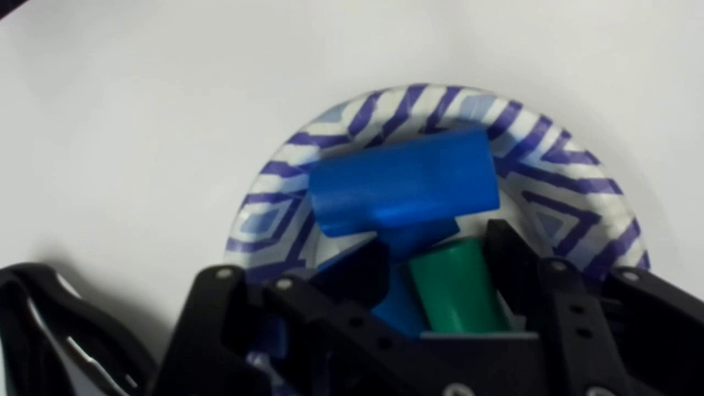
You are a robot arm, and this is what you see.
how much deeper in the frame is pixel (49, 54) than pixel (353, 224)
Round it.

6 centimeters

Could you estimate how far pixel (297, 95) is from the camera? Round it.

18 centimeters

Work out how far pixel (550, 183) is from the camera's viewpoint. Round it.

14 centimeters

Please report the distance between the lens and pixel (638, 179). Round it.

16 centimeters

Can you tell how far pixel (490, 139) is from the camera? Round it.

14 centimeters

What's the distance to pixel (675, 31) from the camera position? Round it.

16 centimeters

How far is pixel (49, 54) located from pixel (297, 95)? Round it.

13 centimeters

